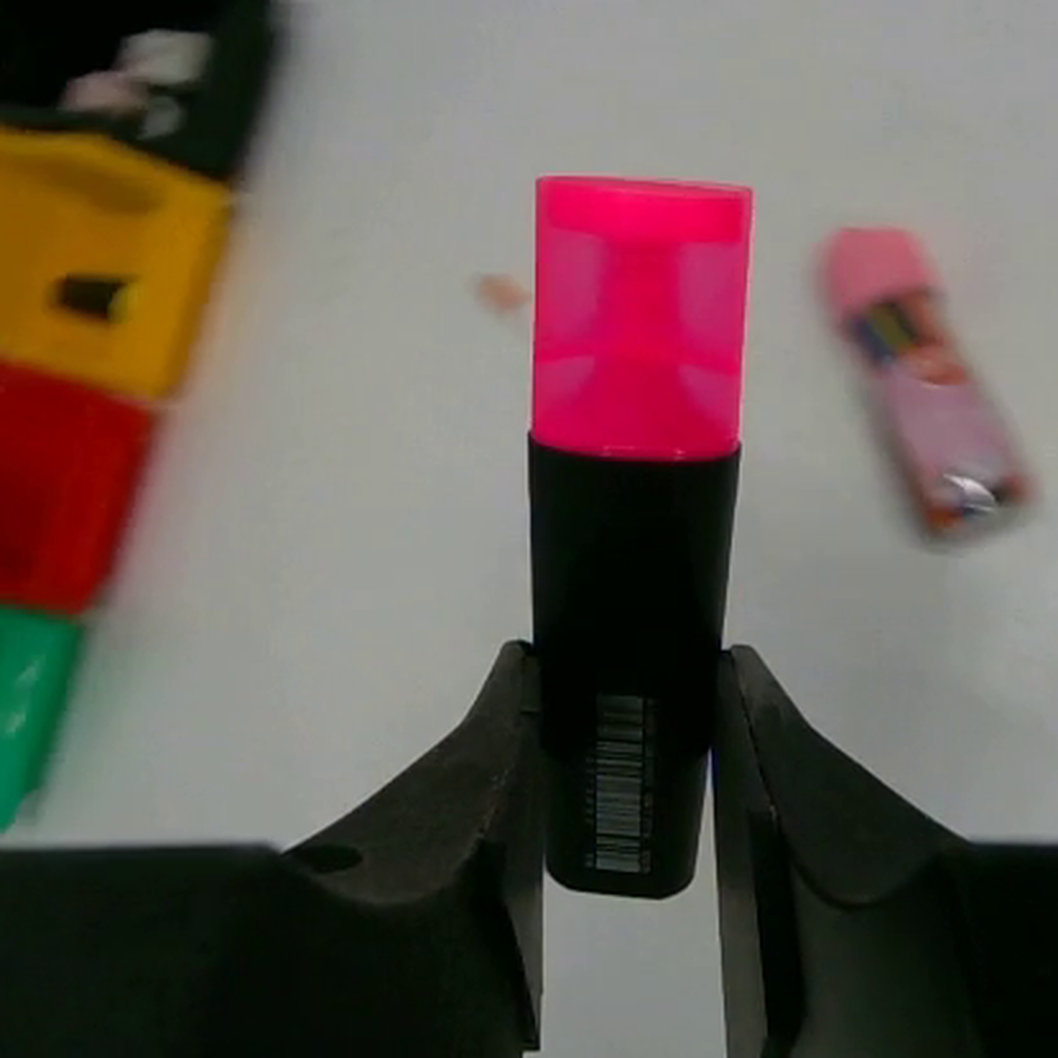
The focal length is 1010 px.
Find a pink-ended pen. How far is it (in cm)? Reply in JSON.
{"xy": [641, 258], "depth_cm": 11.5}
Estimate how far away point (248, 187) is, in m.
0.585
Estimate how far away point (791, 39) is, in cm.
46.2
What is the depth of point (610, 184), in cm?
11.1
